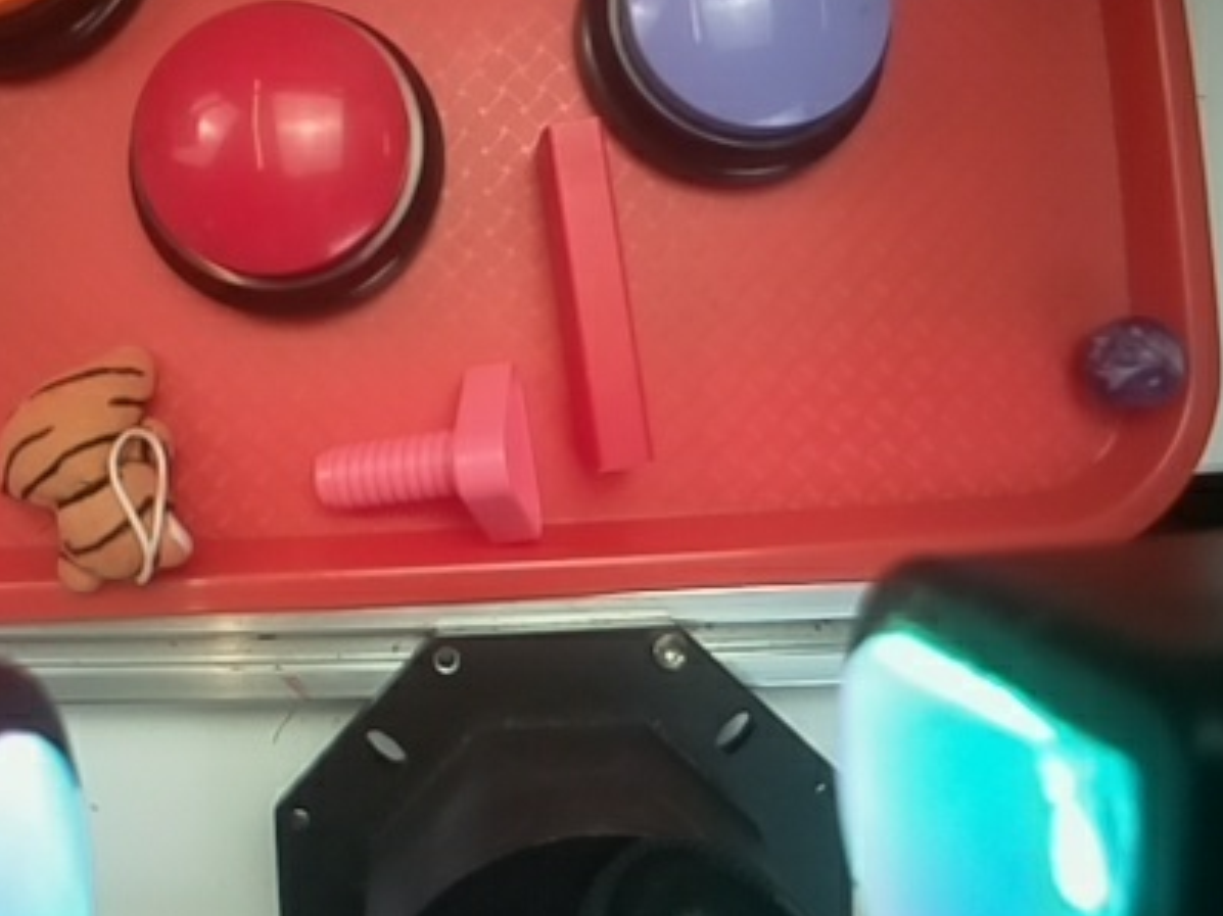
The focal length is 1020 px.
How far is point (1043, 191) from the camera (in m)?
0.296
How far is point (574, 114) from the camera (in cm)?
29.5
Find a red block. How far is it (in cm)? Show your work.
Pixel: (593, 289)
Endpoints: (568, 120), (621, 474)
Size in the image = √((621 - 568)² + (474 - 120)²) = 358 px
Real size ≈ 9.4 cm
Distance from the camera = focal length · real size / size in the image = 1020 · 9.4 / 358 = 26.8 cm
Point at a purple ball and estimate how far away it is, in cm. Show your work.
Pixel: (1129, 359)
Endpoints: (1077, 364), (1187, 364)
Size in the image = 1187 - 1077 = 110 px
Real size ≈ 3.1 cm
Distance from the camera = focal length · real size / size in the image = 1020 · 3.1 / 110 = 28.7 cm
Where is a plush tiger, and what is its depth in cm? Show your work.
Pixel: (93, 464)
Endpoints: (66, 375), (109, 585)
Size in the image = √((109 - 66)² + (585 - 375)²) = 214 px
Real size ≈ 5.6 cm
Distance from the camera = focal length · real size / size in the image = 1020 · 5.6 / 214 = 26.7 cm
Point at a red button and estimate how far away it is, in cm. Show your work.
Pixel: (280, 145)
Endpoints: (130, 154), (436, 154)
Size in the image = 436 - 130 = 306 px
Real size ≈ 8.1 cm
Distance from the camera = focal length · real size / size in the image = 1020 · 8.1 / 306 = 27.0 cm
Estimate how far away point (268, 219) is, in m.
0.260
